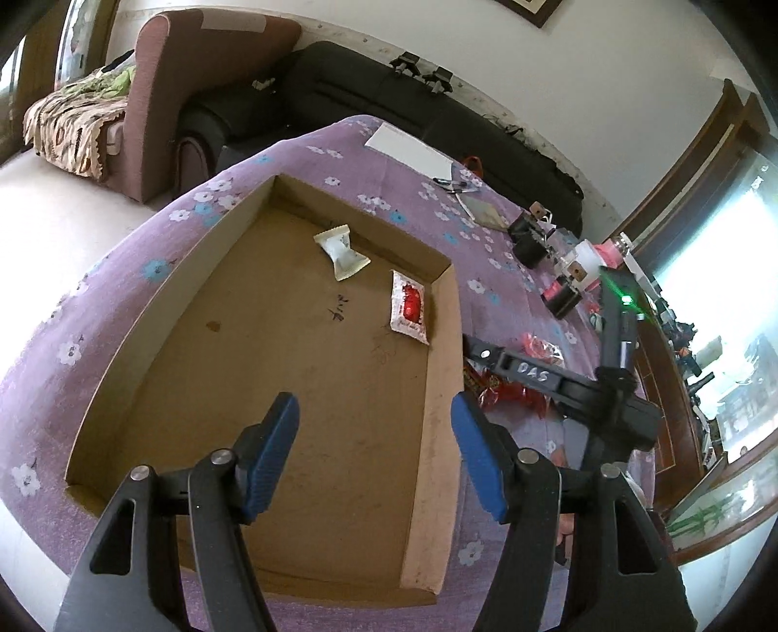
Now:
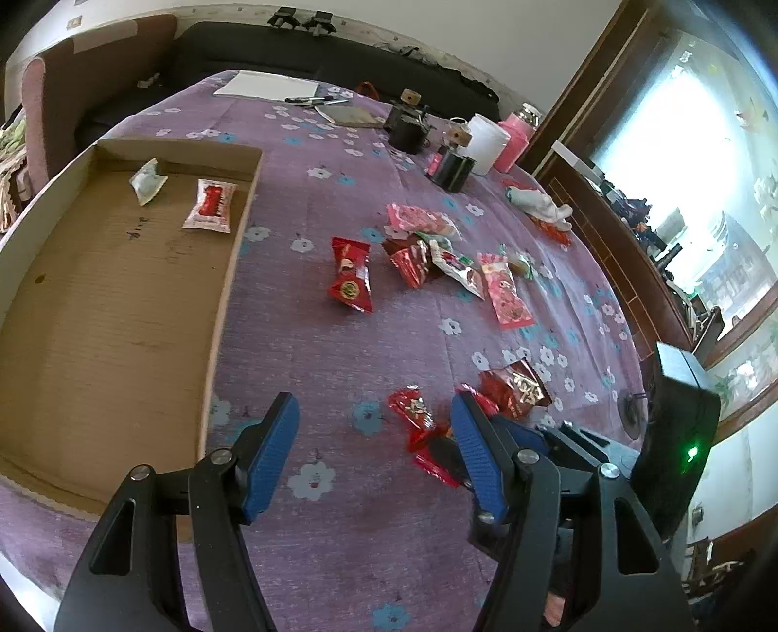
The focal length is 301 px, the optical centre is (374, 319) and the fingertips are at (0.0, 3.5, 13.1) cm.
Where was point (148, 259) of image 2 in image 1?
[356, 350]
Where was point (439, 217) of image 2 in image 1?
[555, 350]
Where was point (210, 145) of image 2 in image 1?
[402, 233]
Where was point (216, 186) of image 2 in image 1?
[412, 288]
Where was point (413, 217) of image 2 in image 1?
[541, 350]
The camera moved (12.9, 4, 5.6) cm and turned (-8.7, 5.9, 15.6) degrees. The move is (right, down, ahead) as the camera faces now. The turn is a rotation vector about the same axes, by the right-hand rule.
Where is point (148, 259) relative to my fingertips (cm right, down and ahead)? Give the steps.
Same point in image 1: (356, 350)
Lens distortion: too large to triangulate
Depth ≈ 16.8 cm
Right of the camera ≈ -16.3 cm
Down from the camera ≈ -4.3 cm
From the fingertips = (right, down, depth) − fingertips = (-16.3, -4.3, 16.8) − (0.0, 3.5, 13.1) = (-16.3, -7.8, 3.7) cm
Would closing now pinch that exact spot? no
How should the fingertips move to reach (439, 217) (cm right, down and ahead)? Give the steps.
Same point in image 1: (555, 350)
Lens distortion: too large to triangulate
Depth ≈ 31.3 cm
Right of the camera ≈ 7.1 cm
Down from the camera ≈ -11.3 cm
From the fingertips = (right, down, depth) − fingertips = (7.1, -11.3, 31.3) − (0.0, 3.5, 13.1) = (7.1, -14.8, 18.2) cm
Would closing now pinch that exact spot? no
